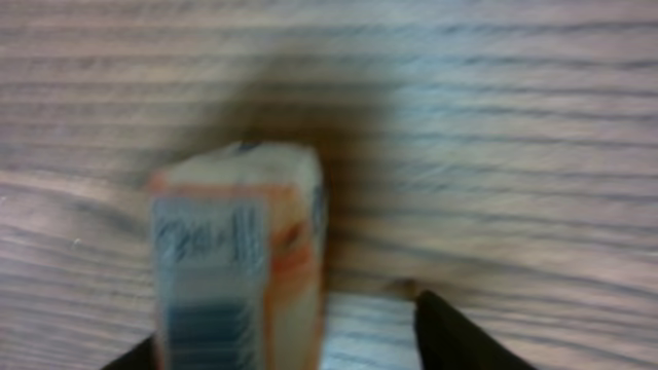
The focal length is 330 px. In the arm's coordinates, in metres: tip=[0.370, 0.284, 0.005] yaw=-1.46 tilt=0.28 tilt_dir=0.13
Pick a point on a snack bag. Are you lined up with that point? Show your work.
Snack bag: pixel (239, 222)
Going straight down, the gripper lands at: (325, 291)
Error right in the image ~ -0.016 m
Error up in the image ~ 0.032 m
Image right, in the arm's axes = (cos(yaw), sin(yaw)) = (cos(-1.46), sin(-1.46)) = (0.111, -0.994)
Image up, in the arm's axes = (-sin(yaw), cos(yaw)) = (0.994, 0.111)
Move = error right * image right + error up * image up = -0.016 * (0.111, -0.994) + 0.032 * (0.994, 0.111) = (0.030, 0.019) m
Goal = tip + move = (0.370, 0.284) + (0.030, 0.019) = (0.400, 0.303) m
Length of the move = sqrt(0.030**2 + 0.019**2) = 0.036 m
Lined up (within 0.02 m)? 0.036 >= 0.02, so no
